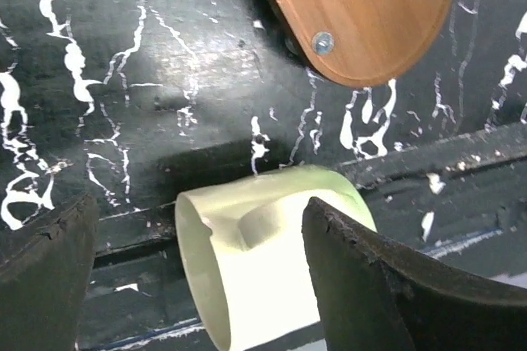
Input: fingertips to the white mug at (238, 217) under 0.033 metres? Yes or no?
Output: No.
